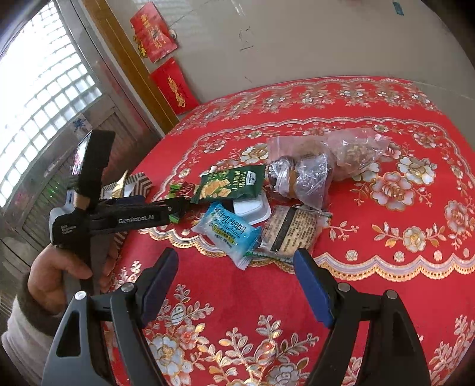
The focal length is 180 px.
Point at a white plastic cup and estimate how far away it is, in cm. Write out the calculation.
Location: (252, 209)
Opposite edges: (237, 215), (269, 204)
Apparent span = sqrt((269 - 237)^2 + (215 - 204)^2) = 34 px
Actual span: about 3.8 cm
Depth = focal length * actual span / apparent span = 180 * 3.8 / 34 = 20.1 cm
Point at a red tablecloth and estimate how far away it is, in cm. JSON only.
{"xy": [386, 267], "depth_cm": 11.3}
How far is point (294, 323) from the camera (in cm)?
12.2
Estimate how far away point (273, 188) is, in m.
0.204
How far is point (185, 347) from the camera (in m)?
0.135
